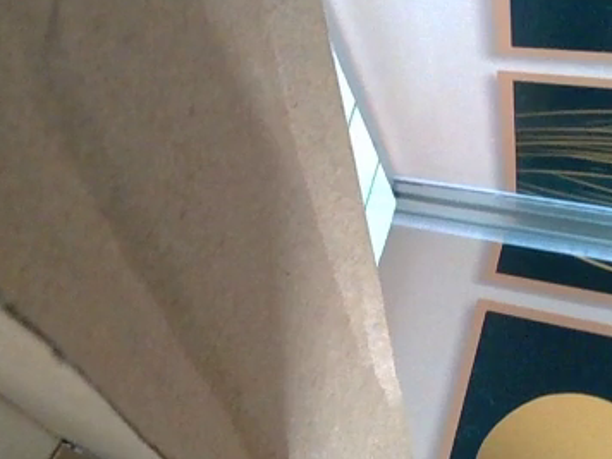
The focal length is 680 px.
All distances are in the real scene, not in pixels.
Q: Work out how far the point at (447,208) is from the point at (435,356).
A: It's about 16.3 centimeters.
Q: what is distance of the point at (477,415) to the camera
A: 69.8 centimeters, roughly.
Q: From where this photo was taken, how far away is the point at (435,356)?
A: 72.9 centimeters, roughly.
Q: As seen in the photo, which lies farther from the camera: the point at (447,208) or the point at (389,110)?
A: Looks like the point at (447,208).
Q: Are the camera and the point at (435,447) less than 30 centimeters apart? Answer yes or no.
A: No.
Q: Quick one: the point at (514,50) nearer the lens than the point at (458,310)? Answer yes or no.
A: Yes.
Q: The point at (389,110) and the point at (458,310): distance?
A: Approximately 23.9 centimeters.
